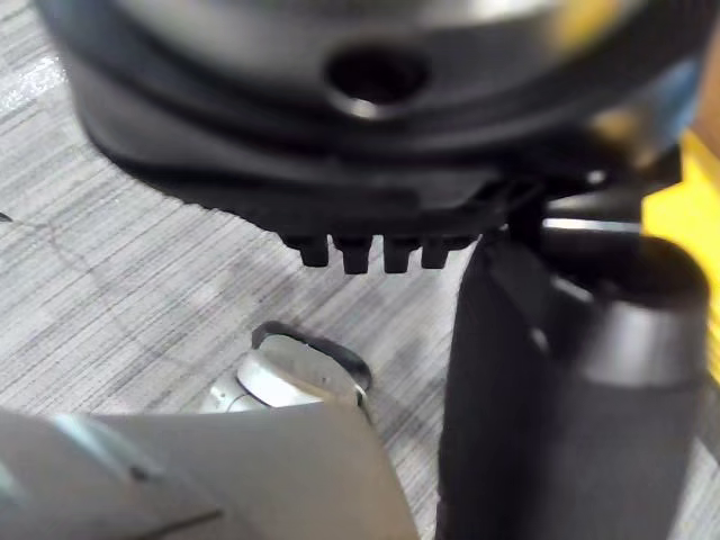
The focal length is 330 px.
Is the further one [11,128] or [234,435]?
[11,128]

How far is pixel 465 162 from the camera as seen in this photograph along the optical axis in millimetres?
49

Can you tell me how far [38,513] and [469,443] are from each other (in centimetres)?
9.7

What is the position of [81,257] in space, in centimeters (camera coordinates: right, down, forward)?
(-46.1, -5.4, 52.4)

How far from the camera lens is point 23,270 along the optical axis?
51.2 centimetres

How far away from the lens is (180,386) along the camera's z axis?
533 millimetres

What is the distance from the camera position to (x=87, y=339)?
0.519m

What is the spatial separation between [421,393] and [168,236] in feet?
1.609

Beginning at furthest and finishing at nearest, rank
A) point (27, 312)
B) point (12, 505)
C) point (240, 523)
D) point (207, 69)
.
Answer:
point (27, 312) > point (240, 523) > point (12, 505) > point (207, 69)

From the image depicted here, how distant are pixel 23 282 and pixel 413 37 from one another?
724 mm

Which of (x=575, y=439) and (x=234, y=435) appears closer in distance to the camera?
(x=575, y=439)

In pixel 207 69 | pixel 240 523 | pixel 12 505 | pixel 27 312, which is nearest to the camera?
pixel 207 69

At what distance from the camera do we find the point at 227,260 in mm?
548

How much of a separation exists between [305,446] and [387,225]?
13.2cm

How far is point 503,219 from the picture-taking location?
60 millimetres

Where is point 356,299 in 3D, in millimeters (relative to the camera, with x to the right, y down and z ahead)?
(-33, 16, 568)

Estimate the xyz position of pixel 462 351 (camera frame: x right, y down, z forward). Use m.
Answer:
(0.017, 0.011, 0.063)

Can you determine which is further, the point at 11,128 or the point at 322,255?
the point at 11,128

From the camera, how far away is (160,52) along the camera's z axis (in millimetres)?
41

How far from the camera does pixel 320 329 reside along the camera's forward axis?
22.02 inches

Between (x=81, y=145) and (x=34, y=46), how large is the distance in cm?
20.0

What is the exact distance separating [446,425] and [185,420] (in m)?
0.110

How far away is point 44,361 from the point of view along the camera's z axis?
0.509 metres
